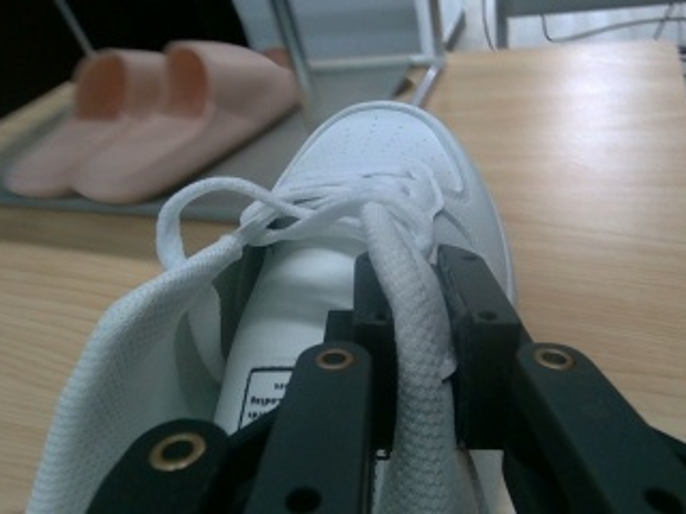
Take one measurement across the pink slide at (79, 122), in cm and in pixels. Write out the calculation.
Real size ≈ 18.4 cm
Edge pixels: (10, 190), (153, 51)
Size in pixels = √((153 - 10)² + (190 - 51)²) = 199 px
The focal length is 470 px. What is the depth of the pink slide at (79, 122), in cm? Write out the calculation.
Distance = focal length × real size / size in pixels = 470 × 18.4 / 199 = 43.5 cm
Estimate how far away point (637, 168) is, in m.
0.296
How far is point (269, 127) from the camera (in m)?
0.435
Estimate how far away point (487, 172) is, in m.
0.325
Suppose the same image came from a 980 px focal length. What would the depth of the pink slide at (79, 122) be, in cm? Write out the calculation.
Distance = focal length × real size / size in pixels = 980 × 18.4 / 199 = 90.6 cm
